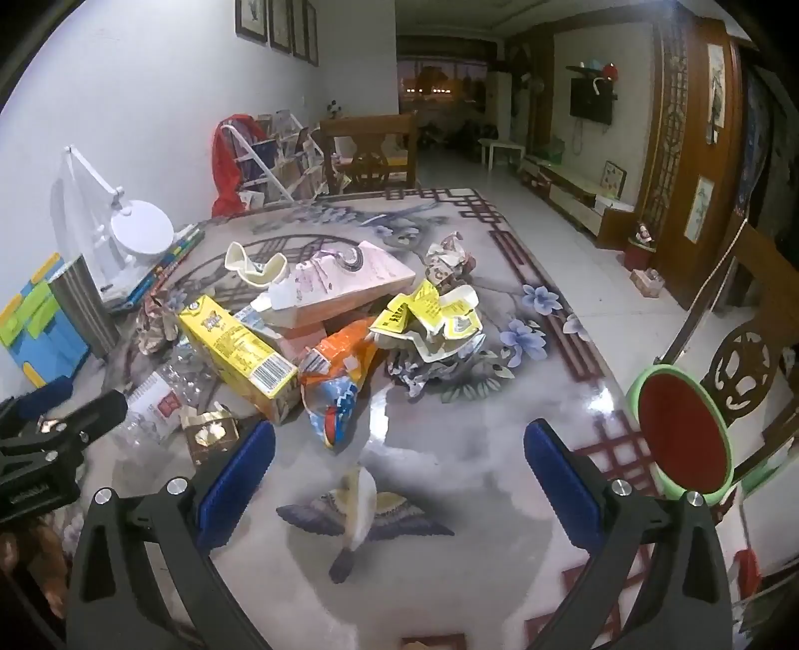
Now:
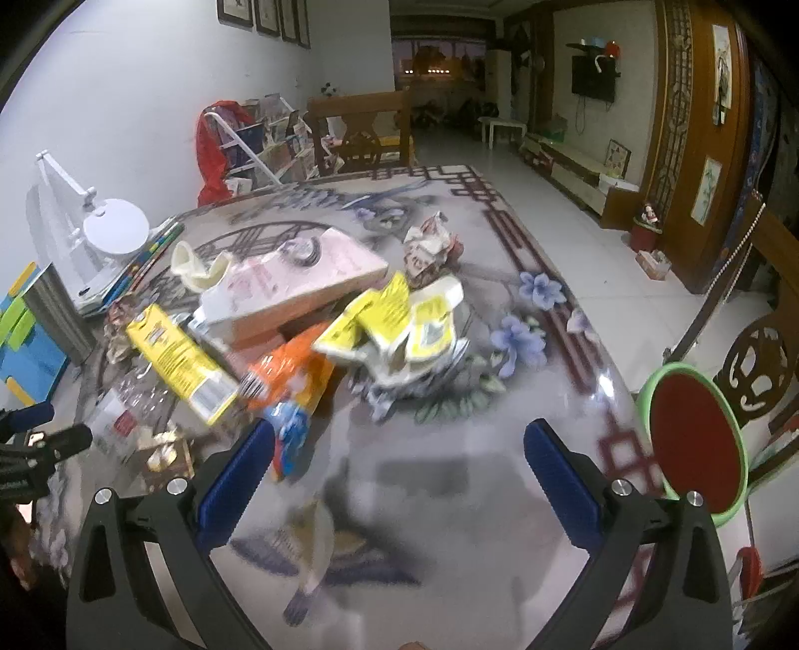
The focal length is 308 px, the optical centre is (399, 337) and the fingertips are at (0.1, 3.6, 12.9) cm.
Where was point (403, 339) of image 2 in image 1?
[441, 325]
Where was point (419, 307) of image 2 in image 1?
[444, 307]
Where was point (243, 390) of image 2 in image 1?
[305, 366]
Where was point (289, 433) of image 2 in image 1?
[343, 403]
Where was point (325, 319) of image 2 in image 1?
[364, 316]
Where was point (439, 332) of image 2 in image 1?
[466, 322]
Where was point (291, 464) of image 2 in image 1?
[341, 434]
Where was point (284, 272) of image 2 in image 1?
[337, 273]
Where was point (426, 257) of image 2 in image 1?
[446, 269]
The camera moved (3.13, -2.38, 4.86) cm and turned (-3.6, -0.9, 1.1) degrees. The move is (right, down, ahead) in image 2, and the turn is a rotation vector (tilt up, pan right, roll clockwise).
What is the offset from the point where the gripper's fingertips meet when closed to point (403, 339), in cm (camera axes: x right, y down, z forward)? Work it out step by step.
Match in image 1: (441, 325)
Lens distortion: small
Without the rotation = (441, 325) rotated by (3.6, 0.9, -1.1) degrees = (446, 305)
Disparity in x = 446 − 403 = 43 px
Pixels from centre = 446 − 399 = 47 px
Depth = (focal length × move right − pixels from centre × move ahead) / disparity = (308 × 3.13 − 47 × 4.86) / 43 = (964.04 − 228.42) / 43 = 735.62 / 43 = 17.1 cm
Right of the camera = (x − centre x) × depth / focal length = (403 − 399) × 17.1 / 308 = 0.2 cm
Down from the camera = (y − centre y) × depth / focal length = (339 − 337) × 17.1 / 308 = 0.1 cm
Offset = (right, down, depth) − fingertips = (0.2, 0.1, 17.1) − (0.1, 3.6, 12.9) = (0.1, -3.5, 4.2) cm
Between the fingers? no
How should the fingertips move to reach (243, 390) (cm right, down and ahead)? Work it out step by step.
Match in image 1: (305, 366)
Lens distortion: too large to triangulate
Estimated depth ≈ 17.1 cm
Right of the camera ≈ -9.7 cm
Down from the camera ≈ 3.3 cm
Offset = (right, down, depth) − fingertips = (-9.7, 3.3, 17.1) − (0.1, 3.6, 12.9) = (-9.8, -0.3, 4.2) cm
Between the fingers? no
